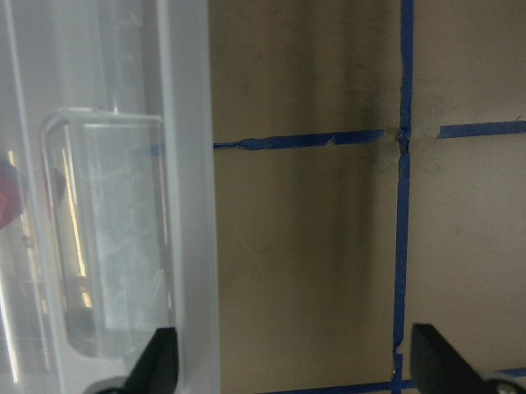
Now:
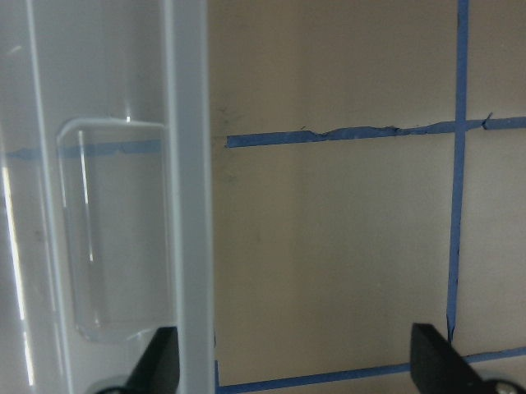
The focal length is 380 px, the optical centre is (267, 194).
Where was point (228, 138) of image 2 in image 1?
[440, 128]
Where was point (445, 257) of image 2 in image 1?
out of view
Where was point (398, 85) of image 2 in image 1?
out of view
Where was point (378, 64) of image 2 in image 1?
out of view
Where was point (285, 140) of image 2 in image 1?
[498, 131]
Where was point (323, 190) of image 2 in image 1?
out of view
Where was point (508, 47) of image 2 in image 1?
out of view
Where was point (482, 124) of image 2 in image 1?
out of view
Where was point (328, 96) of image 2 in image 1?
out of view
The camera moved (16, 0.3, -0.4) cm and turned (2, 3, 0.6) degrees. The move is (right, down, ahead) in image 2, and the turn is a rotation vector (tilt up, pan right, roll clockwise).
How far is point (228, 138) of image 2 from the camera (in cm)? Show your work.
In image 1: (440, 128)
Lens distortion: small
Without the rotation = (440, 128) rotated by (-2, -3, -0.6) degrees = (415, 141)
Parallax in x = 415 - 228 = 187 px
Pixels from centre = 415 - 267 = 148 px
Depth = (focal length × move right - pixels from centre × move ahead) / parallax = (380 × 16 - 148 × (-0.4)) / 187 = (6080 - (-59.2)) / 187 = 6139.2 / 187 = 32.8 cm
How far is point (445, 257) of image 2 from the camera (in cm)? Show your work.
In image 1: out of view, so can't triangulate
Estimated depth ≈ 37.2 cm
